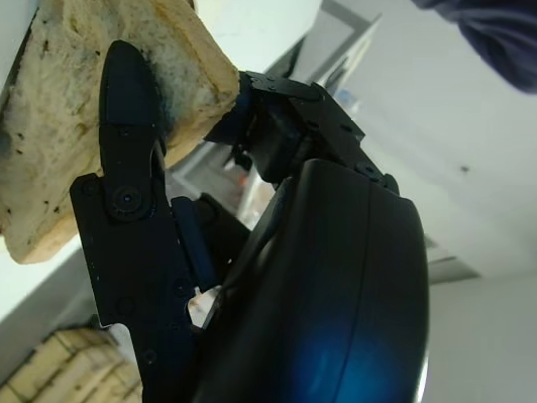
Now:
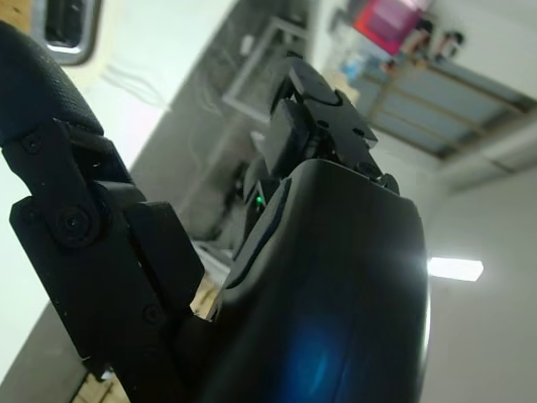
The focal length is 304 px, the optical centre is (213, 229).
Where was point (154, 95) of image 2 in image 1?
hidden
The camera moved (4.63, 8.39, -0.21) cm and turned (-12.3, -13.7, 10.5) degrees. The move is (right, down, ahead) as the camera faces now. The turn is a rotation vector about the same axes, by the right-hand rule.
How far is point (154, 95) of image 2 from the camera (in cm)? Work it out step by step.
Match in image 1: hidden, so can't triangulate
Depth ~ 57.0 cm
